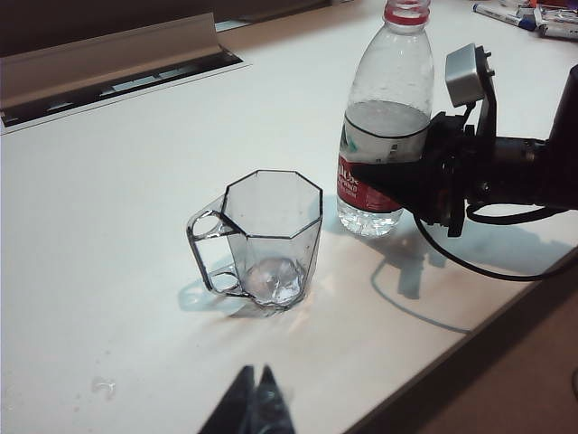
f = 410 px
1. find the forward offset of the bottle from the fingertips along the gripper's pointing direction
Round it.
Still 26 centimeters.
2. Need to know: does aligning with the bottle require a leftward move of the jaws? (yes/no)
No.
